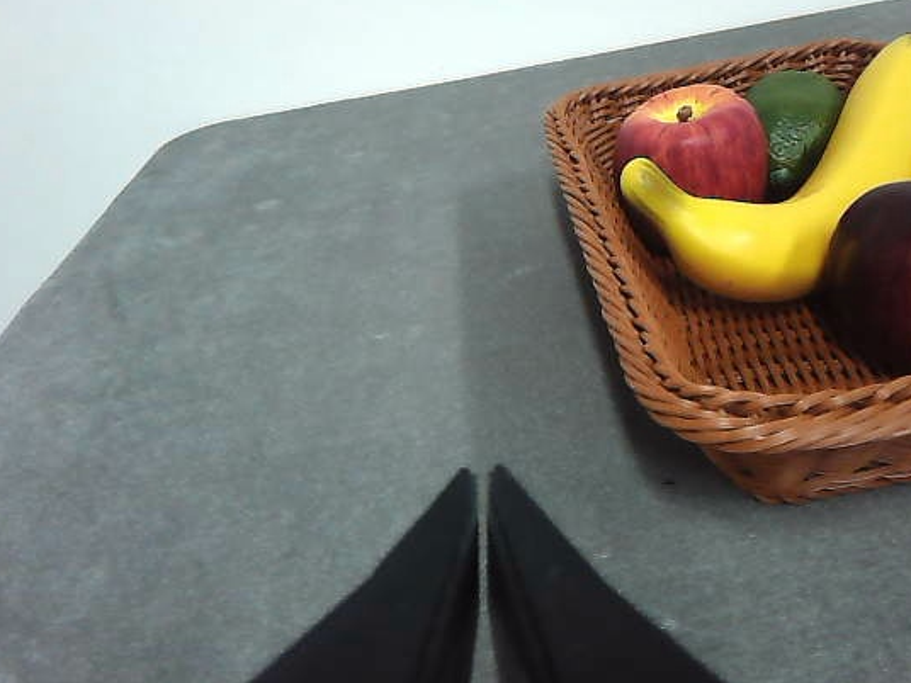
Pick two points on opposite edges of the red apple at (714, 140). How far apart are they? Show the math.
Actual size ≈ 6.5 cm
Opposite edges: (619, 130), (768, 147)
Size in the image = sqrt((768 - 619)^2 + (147 - 130)^2) = 150 px
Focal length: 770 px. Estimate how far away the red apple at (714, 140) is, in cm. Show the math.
Distance from the camera = focal length * actual size / size in the image = 770 * 6.5 / 150 = 33.4 cm
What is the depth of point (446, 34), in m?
0.684
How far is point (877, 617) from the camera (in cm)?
21.6
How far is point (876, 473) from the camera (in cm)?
23.5
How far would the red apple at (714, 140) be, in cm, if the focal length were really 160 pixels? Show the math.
Distance from the camera = focal length * actual size / size in the image = 160 * 6.5 / 150 = 6.9 cm
